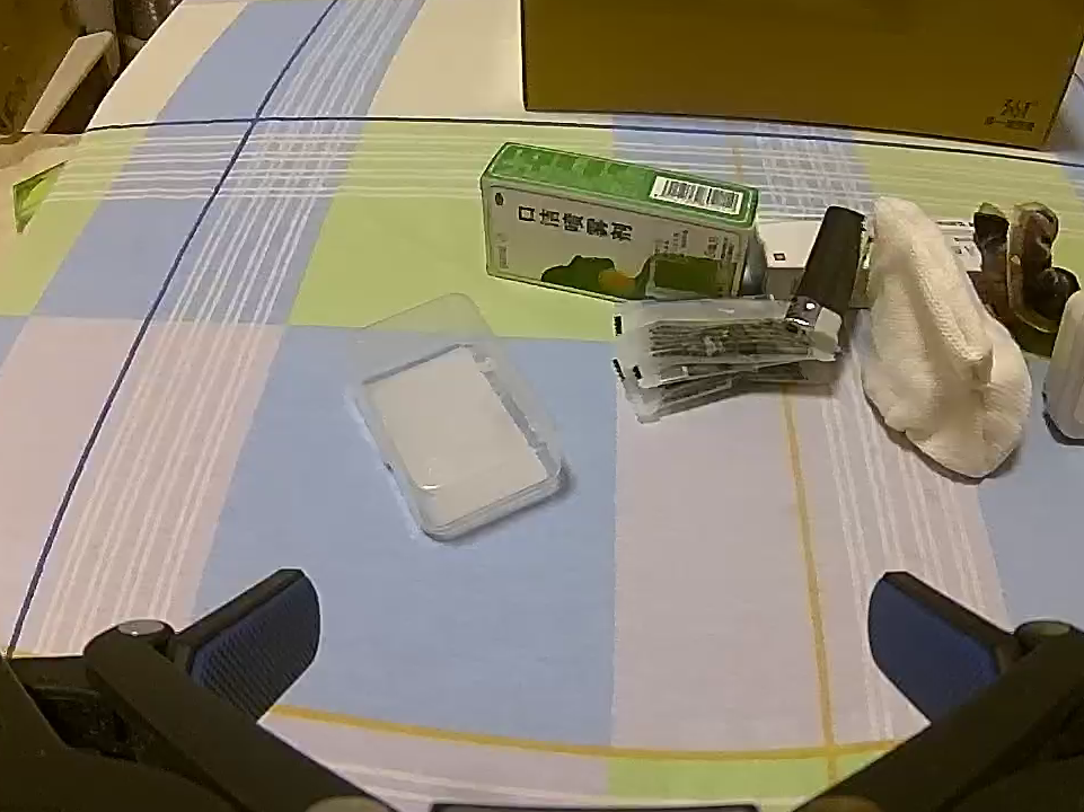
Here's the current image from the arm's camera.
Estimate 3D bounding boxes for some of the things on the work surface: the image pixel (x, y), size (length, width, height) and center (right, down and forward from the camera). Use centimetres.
1. white sock: [937, 369], [9.4, 3.9, 7.8], [15.0, -1.9, 30.2] cm
2. small plastic packet: [666, 342], [8.3, 3.4, 2.4], [7.3, -2.3, 34.1] cm

